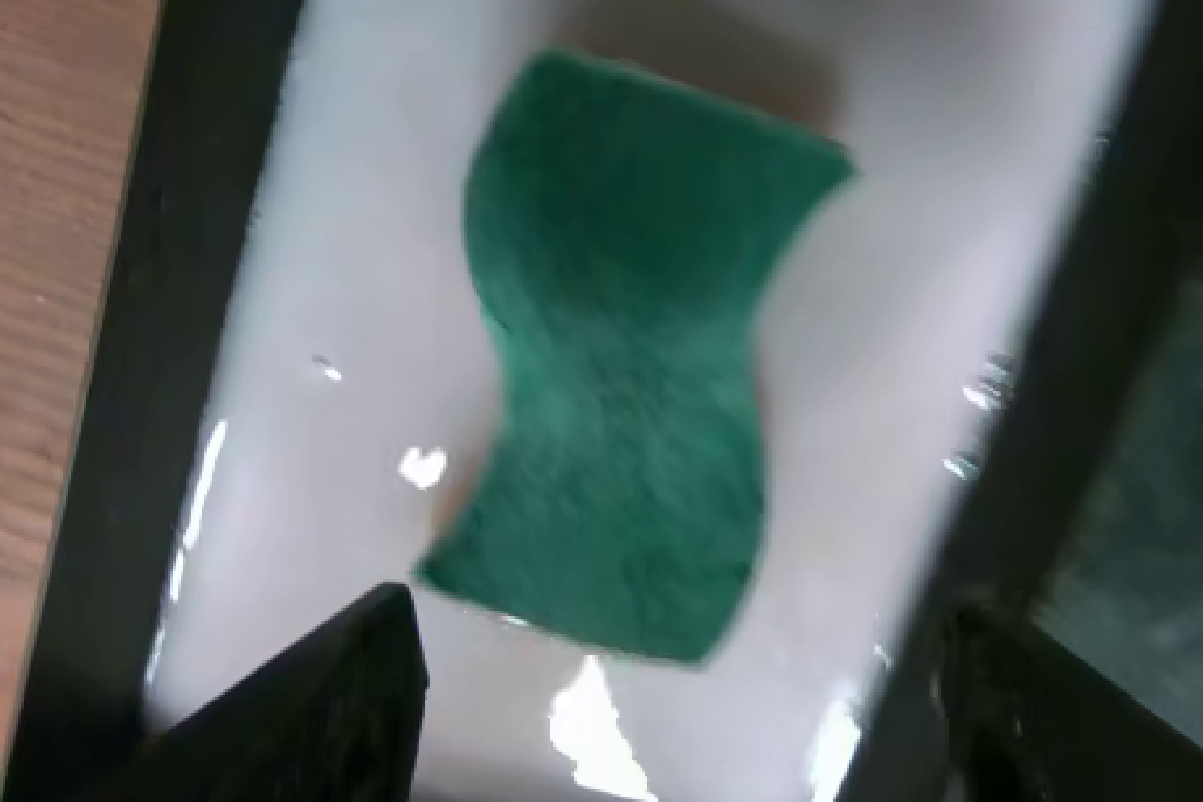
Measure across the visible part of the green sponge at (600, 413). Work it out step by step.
Actual size ≈ 11.2 cm
Opposite edges: (547, 630), (681, 88)
Size in the image = sqrt((681 - 547)^2 + (630 - 88)^2) = 558 px
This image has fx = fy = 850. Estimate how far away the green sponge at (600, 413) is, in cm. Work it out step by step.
Depth = focal length * actual size / size in the image = 850 * 11.2 / 558 = 17.1 cm
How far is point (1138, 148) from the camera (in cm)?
17.9
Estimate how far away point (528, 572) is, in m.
0.174
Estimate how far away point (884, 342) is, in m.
0.196
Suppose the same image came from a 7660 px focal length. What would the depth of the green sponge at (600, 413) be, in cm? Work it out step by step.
Depth = focal length * actual size / size in the image = 7660 * 11.2 / 558 = 153.7 cm
